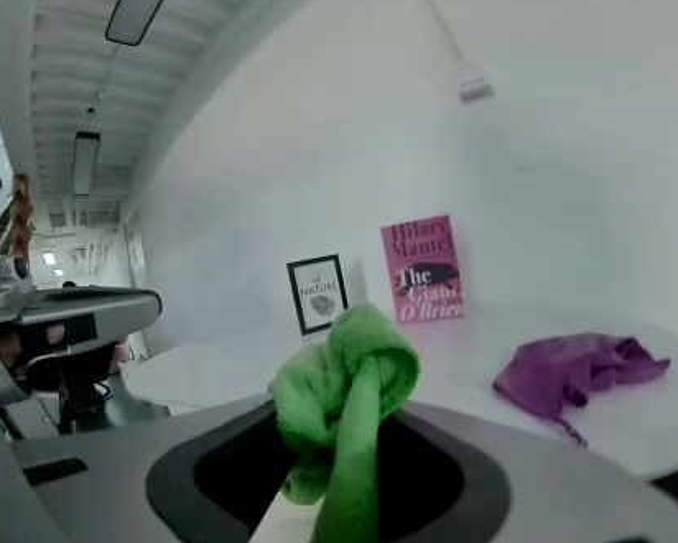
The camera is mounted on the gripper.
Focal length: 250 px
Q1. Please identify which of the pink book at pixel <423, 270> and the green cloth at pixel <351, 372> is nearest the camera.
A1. the green cloth

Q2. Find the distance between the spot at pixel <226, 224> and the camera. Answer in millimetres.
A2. 1145 mm

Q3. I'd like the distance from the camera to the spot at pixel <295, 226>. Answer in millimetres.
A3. 887 mm

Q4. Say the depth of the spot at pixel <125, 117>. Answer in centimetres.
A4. 153.5 cm

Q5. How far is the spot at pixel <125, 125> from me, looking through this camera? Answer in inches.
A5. 64.2 in

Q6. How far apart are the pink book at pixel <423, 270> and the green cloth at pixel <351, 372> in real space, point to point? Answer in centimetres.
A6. 49.0 cm

